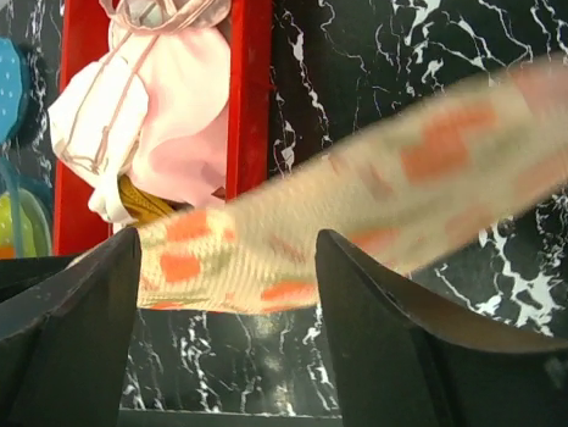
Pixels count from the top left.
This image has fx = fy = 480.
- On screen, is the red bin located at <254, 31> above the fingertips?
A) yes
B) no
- A
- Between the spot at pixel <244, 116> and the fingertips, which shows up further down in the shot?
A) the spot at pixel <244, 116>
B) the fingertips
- B
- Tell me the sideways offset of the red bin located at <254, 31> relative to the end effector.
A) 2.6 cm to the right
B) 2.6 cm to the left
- A
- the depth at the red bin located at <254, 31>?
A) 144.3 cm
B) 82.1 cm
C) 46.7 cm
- C
